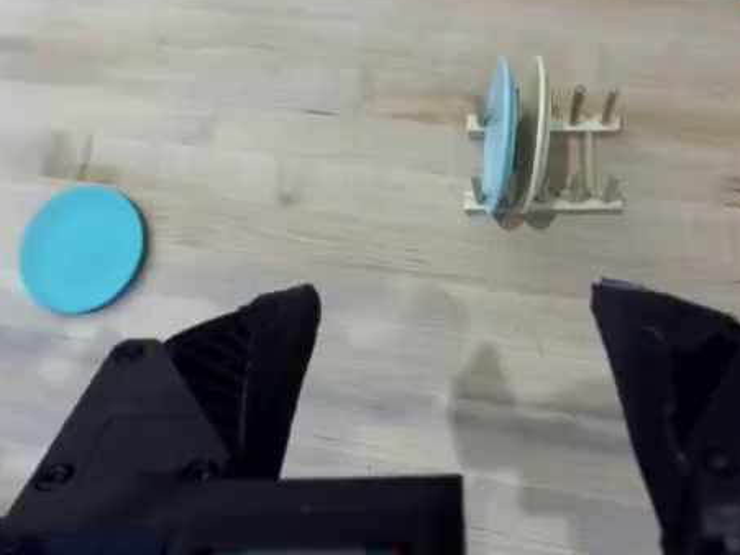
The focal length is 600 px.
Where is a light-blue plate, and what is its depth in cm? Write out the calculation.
Location: (81, 252)
Opposite edges: (82, 186), (82, 312)
Apparent size = 312 - 186 = 126 px
True size ≈ 11.5 cm
Depth = focal length * true size / apparent size = 600 * 11.5 / 126 = 54.8 cm
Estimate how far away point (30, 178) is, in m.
0.555
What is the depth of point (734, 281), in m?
0.468
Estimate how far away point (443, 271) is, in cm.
49.5
